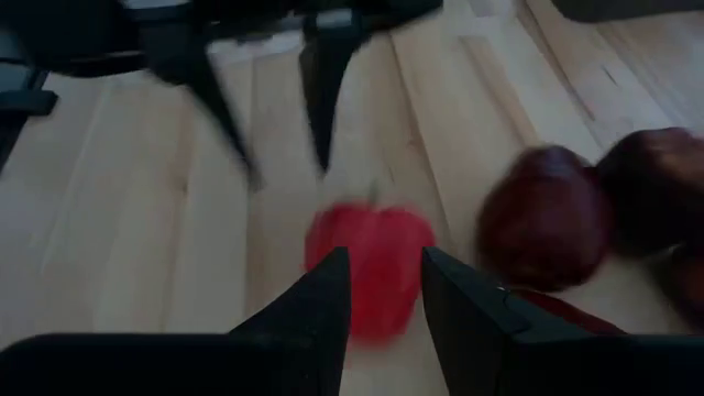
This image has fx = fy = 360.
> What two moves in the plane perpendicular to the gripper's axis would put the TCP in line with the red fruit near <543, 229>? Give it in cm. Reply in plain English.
Move the gripper 8.9 cm to the right and 2.5 cm down.
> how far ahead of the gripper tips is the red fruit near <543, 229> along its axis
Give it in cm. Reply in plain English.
7.6 cm in the pointing direction.
